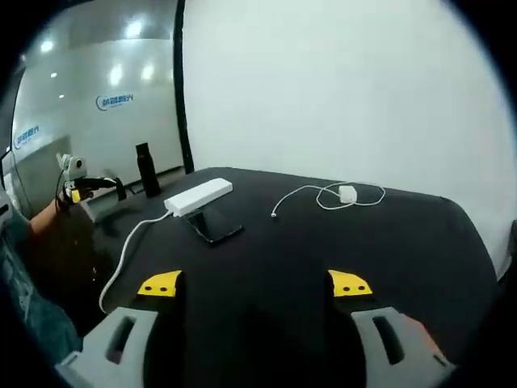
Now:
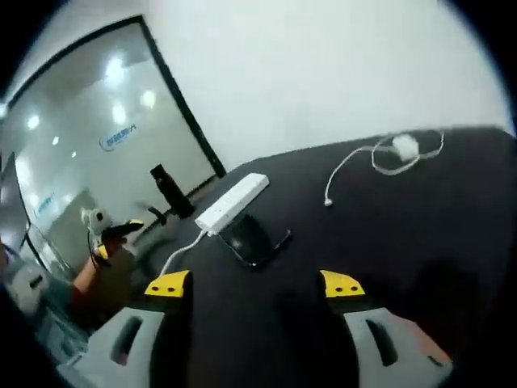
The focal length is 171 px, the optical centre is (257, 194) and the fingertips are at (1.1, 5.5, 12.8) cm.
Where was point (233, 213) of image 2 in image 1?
[198, 204]
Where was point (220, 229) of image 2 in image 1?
[185, 214]
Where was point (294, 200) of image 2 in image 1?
[248, 208]
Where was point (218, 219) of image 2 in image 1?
[186, 205]
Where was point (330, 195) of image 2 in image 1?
[277, 211]
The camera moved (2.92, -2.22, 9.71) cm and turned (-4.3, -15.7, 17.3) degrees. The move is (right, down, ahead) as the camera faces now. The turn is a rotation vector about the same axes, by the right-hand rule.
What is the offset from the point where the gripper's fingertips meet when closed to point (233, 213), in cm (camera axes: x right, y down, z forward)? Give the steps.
Match in image 1: (198, 204)
Lens distortion: too large to triangulate
Estimated depth ≈ 37.9 cm
Right of the camera ≈ -5.5 cm
Down from the camera ≈ 4.4 cm
From the fingertips = (right, down, depth) − fingertips = (-5.5, 4.4, 37.9) − (1.1, 5.5, 12.8) = (-6.6, -1.1, 25.1) cm
Would closing now pinch that exact spot? no
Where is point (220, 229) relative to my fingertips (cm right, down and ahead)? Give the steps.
Match in image 1: (185, 214)
Lens distortion: too large to triangulate
Estimated depth ≈ 36.1 cm
Right of the camera ≈ -8.0 cm
Down from the camera ≈ 7.8 cm
From the fingertips = (right, down, depth) − fingertips = (-8.0, 7.8, 36.1) − (1.1, 5.5, 12.8) = (-9.1, 2.3, 23.3) cm
Would closing now pinch that exact spot? no
